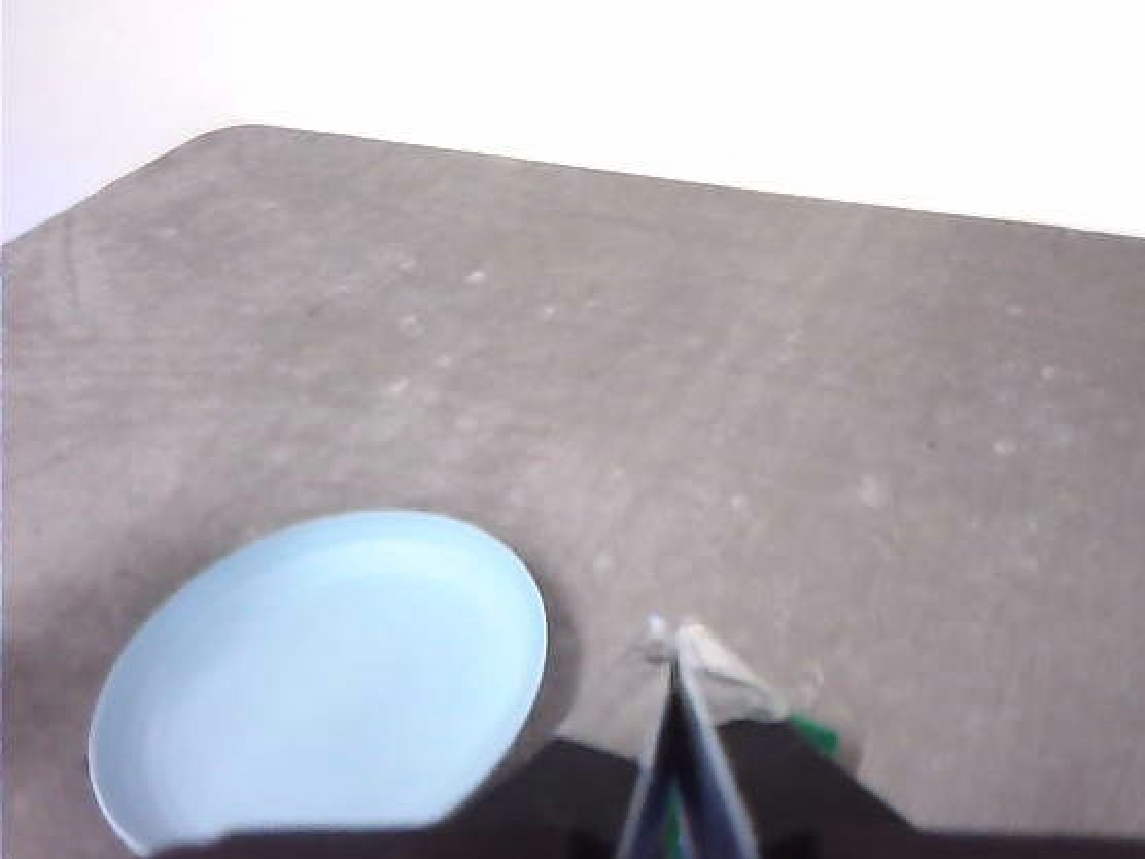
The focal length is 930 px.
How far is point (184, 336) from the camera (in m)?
0.680
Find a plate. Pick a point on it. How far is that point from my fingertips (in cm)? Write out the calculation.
Where the fingertips would meet: at (682, 694), depth ≈ 12.3 cm
Plate: at (336, 678), depth ≈ 44.0 cm
Ahead = object depth − fingertip depth = 44.0 − 12.3 = 31.7 cm
Right of the fingertips ≈ -16.1 cm
Down from the fingertips ≈ 6.9 cm
Distance = √(ahead² + right² + down²) = √(31.7² + (-16.1)² + 6.9²) = 36.2 cm
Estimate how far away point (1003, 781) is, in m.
0.390
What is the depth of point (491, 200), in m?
0.822
